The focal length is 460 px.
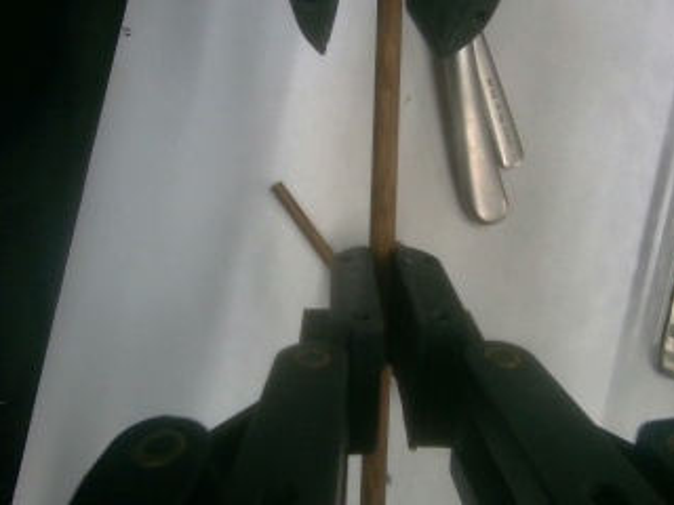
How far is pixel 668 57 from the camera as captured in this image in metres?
0.22

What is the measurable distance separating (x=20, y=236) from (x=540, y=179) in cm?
22.0

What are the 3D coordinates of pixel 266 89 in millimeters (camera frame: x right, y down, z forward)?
(-25, -59, 165)

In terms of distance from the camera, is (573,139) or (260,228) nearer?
(260,228)

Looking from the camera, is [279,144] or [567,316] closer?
[279,144]

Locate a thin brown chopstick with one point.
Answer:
[384, 116]

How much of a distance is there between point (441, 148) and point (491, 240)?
0.149 ft

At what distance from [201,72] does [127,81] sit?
2.4 cm

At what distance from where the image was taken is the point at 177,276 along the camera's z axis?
161 mm

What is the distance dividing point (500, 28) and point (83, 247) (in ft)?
0.60

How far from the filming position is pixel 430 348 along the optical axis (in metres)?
0.07

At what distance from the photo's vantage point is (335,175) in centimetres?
17.5

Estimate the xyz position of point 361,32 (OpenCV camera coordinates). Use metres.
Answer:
(0.009, -0.084, 0.174)

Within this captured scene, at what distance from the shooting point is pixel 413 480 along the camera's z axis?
19.2 centimetres

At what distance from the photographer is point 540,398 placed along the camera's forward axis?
57 millimetres

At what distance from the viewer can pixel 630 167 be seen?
214 mm

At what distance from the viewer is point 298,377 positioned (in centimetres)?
6.2

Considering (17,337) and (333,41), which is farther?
(17,337)
